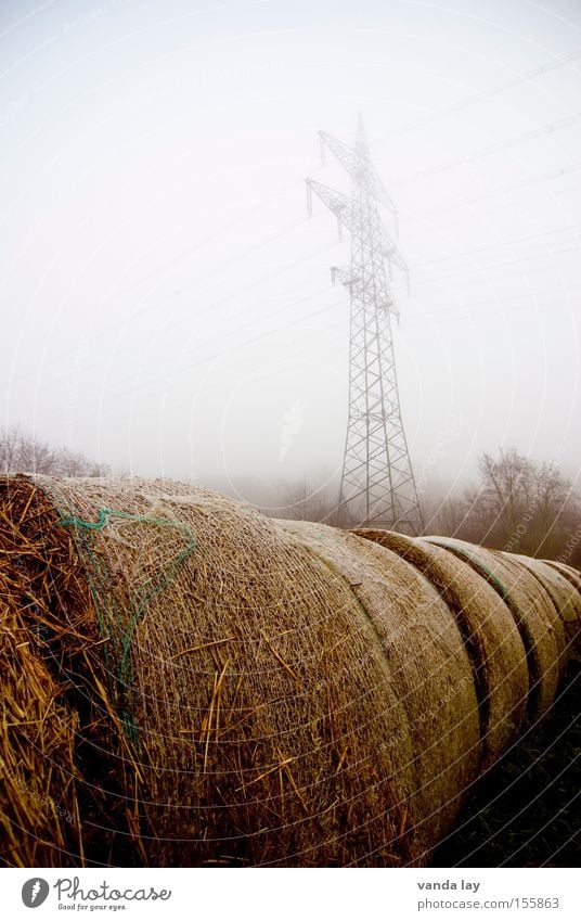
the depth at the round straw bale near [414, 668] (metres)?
Around 2.332 metres

